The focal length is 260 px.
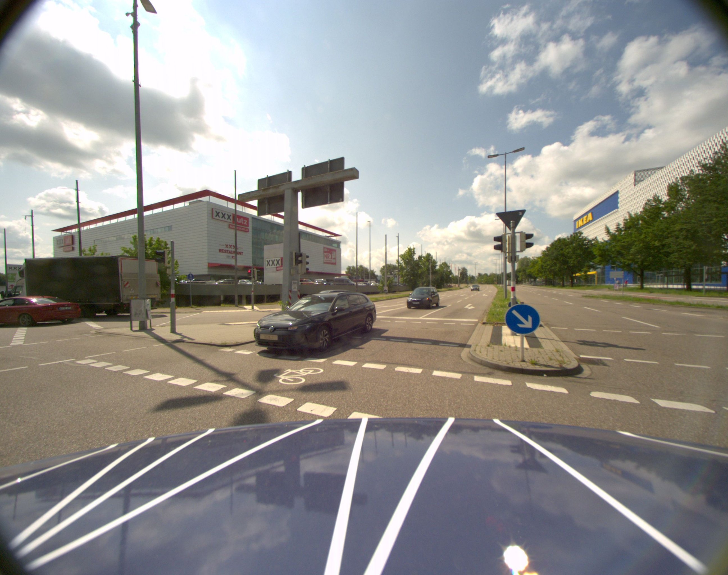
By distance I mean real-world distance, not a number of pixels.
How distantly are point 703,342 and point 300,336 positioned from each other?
12.7m

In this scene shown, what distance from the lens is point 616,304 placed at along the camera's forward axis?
23.4 meters

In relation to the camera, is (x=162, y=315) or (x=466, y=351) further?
(x=162, y=315)

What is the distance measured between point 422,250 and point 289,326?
60299 millimetres

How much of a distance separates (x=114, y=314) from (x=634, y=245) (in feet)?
210

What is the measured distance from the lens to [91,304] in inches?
601

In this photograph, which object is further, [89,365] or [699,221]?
[699,221]

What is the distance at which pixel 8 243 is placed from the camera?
3871 centimetres

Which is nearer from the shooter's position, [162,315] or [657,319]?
[657,319]

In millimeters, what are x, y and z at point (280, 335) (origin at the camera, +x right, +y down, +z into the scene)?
(-1991, 1041, 5966)

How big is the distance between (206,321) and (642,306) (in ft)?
106

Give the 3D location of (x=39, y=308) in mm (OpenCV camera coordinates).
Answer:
(-15430, 841, 12116)

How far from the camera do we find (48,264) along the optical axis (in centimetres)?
1535

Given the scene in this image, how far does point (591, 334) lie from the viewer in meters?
9.96

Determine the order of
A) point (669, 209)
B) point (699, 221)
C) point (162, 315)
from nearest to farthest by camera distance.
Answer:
point (162, 315) < point (699, 221) < point (669, 209)

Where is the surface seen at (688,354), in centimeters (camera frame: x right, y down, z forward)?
(884, 175, 700)

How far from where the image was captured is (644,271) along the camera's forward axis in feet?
148

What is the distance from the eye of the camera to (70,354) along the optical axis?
286 inches

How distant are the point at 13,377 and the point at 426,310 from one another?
667 inches

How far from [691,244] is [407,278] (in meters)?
40.6

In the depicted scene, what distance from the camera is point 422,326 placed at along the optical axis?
12631 millimetres

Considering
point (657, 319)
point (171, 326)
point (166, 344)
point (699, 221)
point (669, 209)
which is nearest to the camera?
point (166, 344)

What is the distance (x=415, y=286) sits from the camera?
58170 millimetres
